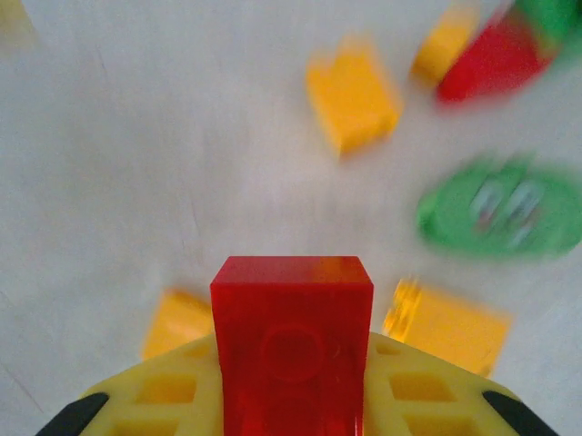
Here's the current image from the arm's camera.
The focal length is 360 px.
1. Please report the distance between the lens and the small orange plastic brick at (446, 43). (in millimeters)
157 millimeters
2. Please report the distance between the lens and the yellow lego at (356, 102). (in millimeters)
161 millimeters
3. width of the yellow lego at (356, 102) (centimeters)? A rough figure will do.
4 centimeters
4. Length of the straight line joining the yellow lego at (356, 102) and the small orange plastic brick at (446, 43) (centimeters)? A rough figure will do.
5 centimeters
